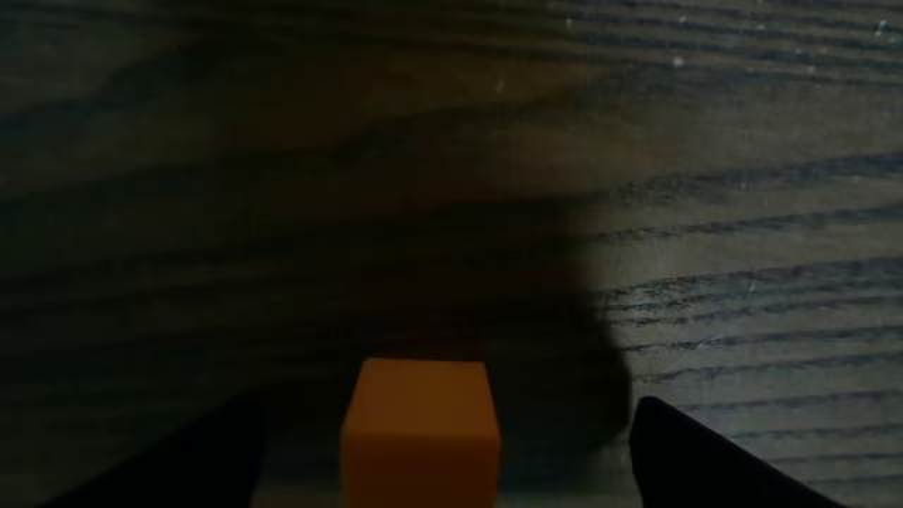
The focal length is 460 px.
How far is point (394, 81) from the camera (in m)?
0.083
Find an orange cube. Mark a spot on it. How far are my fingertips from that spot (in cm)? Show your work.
Where the fingertips would meet: pixel (442, 424), depth ≈ 9.6 cm
Orange cube: pixel (421, 439), depth ≈ 6.7 cm
Forward = object depth − fingertip depth = 6.7 − 9.6 = -2.9 cm
Right of the fingertips ≈ -0.3 cm
Down from the fingertips ≈ -0.8 cm
Distance = √(forward² + right² + down²) = √((-2.9)² + (-0.3)² + (-0.8)²) = 3.0 cm
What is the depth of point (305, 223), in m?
0.089
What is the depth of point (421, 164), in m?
0.087
